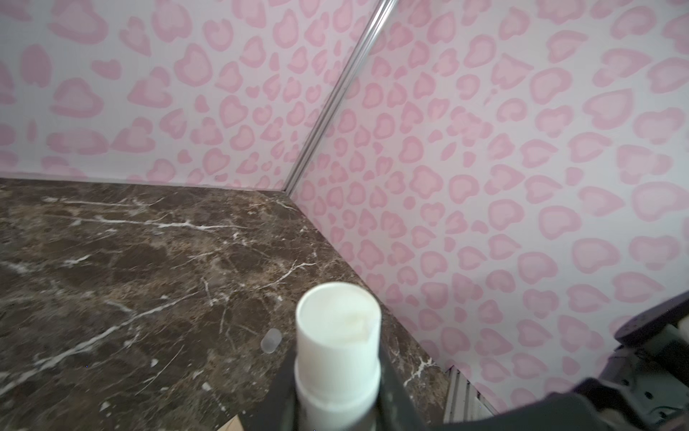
Can you tell how far the white glue stick near (337,328) is from the camera? (in centimeters)
6.2

Can you tell how far the small translucent cap near (271,341) is from the camera? (in centimeters)
39.3

Can you tell how far the point at (548,87) is from the camera? (in centimeters)
53.3

Can you tell how far the point at (69,38) is from the camera? (in centimeters)
34.8

Can you tell how far the point at (312,209) is from the camera? (in centimeters)
87.1

Can you tell how far the point at (390,241) is from the camera? (in centimeters)
72.6

Need the closer of the point at (324,41) and the point at (358,163) to the camera.
point at (324,41)

Give me the range from the camera to the point at (332,156). (in centimeters)
81.9

